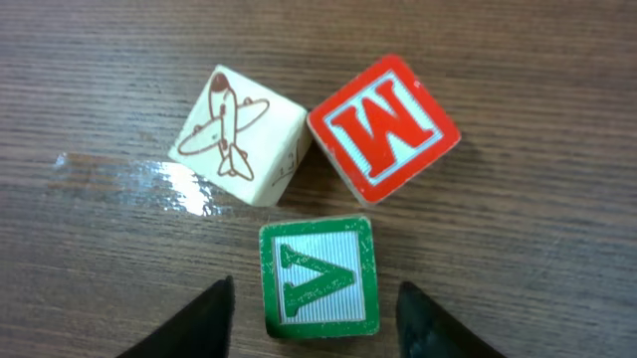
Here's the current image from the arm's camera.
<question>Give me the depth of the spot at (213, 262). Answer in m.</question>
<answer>Around 0.117 m.</answer>
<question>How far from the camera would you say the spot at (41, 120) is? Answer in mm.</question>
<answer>The depth is 129 mm.</answer>
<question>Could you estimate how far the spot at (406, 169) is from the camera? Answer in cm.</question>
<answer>8.3 cm.</answer>
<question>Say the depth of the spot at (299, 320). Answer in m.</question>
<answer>Approximately 0.083 m.</answer>
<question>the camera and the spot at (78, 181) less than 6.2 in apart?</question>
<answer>yes</answer>
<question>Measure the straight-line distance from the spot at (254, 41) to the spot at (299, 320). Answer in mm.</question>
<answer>99 mm</answer>
